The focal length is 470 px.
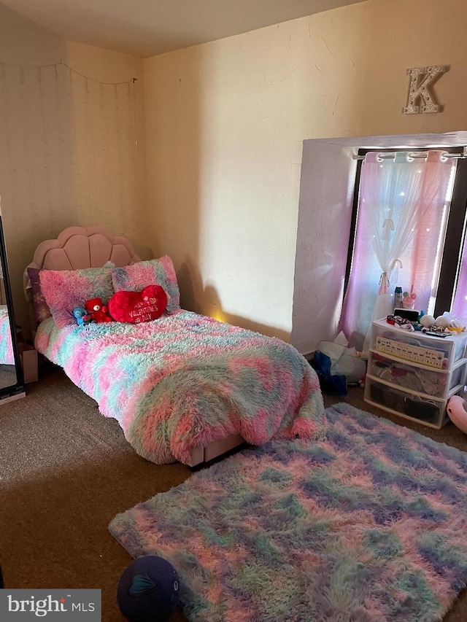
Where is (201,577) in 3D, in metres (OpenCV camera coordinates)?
(-0.11, 0.96, 1.71)

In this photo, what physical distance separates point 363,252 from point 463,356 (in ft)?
3.51

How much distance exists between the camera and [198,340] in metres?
2.90

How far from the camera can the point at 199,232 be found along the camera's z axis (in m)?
3.79

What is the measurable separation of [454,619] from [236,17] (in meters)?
3.11

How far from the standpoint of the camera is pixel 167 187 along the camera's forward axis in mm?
3982

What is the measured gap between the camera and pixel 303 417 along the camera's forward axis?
2.69 metres

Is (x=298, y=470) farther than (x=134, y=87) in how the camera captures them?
No

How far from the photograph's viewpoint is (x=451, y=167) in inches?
120

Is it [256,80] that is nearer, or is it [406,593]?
[406,593]

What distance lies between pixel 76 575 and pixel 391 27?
2853 mm

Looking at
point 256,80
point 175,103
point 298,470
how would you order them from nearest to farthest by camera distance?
point 298,470 < point 256,80 < point 175,103

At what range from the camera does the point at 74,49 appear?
3461 millimetres

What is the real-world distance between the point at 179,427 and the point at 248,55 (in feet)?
7.95

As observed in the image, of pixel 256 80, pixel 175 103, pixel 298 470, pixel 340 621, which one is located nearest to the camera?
pixel 340 621

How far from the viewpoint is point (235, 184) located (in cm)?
342

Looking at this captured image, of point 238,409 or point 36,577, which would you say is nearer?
point 36,577

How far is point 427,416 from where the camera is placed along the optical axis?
2898 mm

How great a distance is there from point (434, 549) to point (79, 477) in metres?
1.58

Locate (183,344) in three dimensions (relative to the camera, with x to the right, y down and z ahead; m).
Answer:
(-0.30, 0.20, 2.82)

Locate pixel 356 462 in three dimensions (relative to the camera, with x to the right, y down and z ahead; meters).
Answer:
(0.63, 0.77, 2.42)

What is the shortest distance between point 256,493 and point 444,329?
1.58 metres

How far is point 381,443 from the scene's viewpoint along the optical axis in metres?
2.60
